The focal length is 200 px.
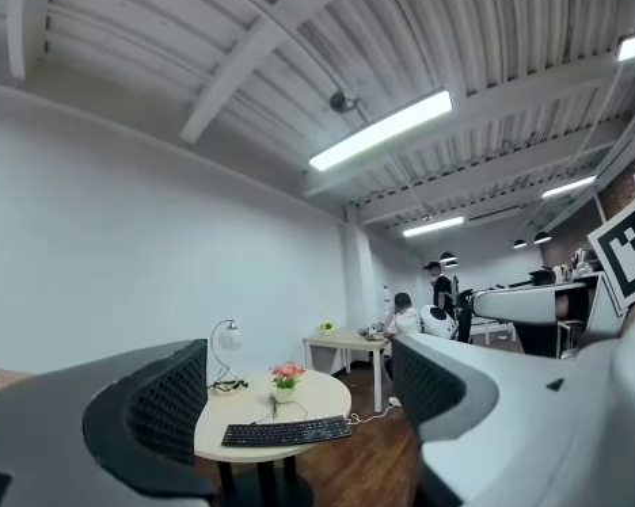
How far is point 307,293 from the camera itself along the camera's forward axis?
2795mm

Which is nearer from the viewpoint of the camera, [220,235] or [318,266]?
[220,235]

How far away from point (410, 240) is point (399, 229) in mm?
1201

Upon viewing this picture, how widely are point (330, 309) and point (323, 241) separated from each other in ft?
3.573

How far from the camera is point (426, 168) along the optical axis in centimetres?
294.5

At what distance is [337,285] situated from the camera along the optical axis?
3.454m

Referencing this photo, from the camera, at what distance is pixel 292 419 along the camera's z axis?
73.8 centimetres

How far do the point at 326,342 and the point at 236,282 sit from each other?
126.4cm

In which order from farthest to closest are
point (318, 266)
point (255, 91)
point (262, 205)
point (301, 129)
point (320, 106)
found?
point (318, 266) → point (262, 205) → point (301, 129) → point (320, 106) → point (255, 91)

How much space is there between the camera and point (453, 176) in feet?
10.042

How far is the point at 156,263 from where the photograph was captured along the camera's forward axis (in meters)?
1.358

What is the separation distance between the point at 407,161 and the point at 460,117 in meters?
1.142

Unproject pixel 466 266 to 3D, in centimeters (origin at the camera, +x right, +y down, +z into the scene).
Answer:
(440.3, 43.0, 543.3)

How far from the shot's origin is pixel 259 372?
1.308 meters

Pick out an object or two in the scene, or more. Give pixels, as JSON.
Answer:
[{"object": "keyboard", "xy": [288, 431]}]

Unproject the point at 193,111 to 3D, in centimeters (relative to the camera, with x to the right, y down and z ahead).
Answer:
(-100.7, -115.7, 128.7)

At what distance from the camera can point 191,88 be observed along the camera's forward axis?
4.187ft

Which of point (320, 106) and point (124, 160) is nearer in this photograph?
point (124, 160)
